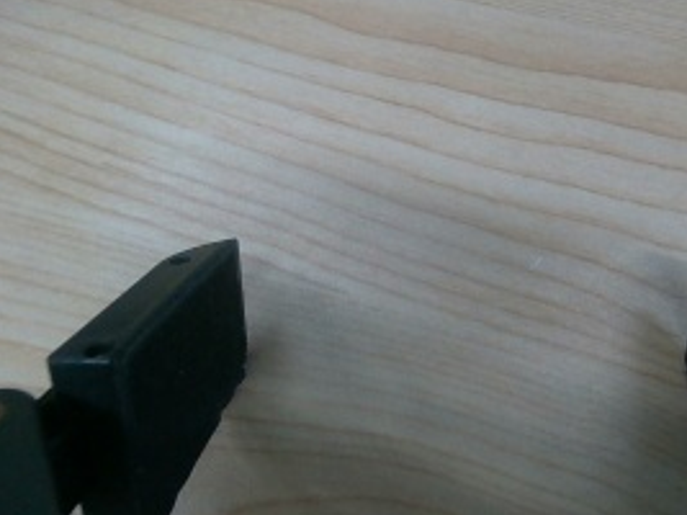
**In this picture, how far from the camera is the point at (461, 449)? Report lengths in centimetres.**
9.4cm

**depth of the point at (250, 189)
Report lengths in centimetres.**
12.2cm

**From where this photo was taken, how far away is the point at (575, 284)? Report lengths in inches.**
4.1in

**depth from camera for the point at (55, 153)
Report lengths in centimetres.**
13.2cm

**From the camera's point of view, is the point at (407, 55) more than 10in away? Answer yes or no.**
No

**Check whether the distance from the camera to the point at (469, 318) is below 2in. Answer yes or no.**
No

